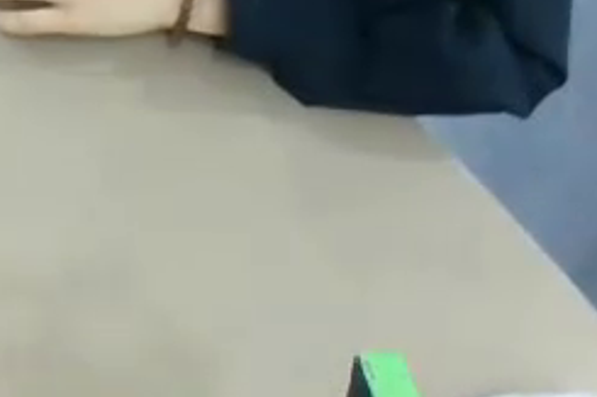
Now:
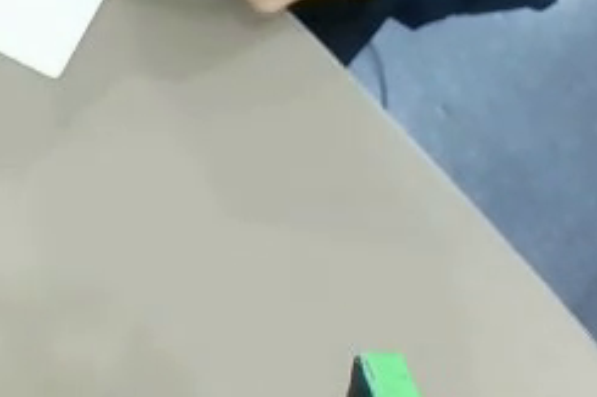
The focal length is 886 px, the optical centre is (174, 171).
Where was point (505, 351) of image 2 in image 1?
[492, 310]
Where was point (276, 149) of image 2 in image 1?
[249, 104]
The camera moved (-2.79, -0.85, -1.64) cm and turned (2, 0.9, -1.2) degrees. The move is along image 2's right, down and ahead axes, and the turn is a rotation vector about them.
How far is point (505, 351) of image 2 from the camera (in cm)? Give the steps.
Same point in image 1: (492, 310)
Lens distortion: too large to triangulate
Depth: about 58.8 cm
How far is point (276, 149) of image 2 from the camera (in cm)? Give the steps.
Same point in image 1: (249, 104)
Lens distortion: small
Without the rotation = (249, 104) rotated by (-2, -0.9, 1.2) degrees = (236, 137)
Parallax in x = 236 - 276 = -40 px
Pixels from centre = 236 - 174 = 62 px
Depth = (focal length * move right - pixels from centre * move ahead) / parallax = (886 * (-2.79) - 62 * (-1.64)) / (-40) = (-2471.94 - (-101.68)) / (-40) = -2370.26 / (-40) = 59.3 cm
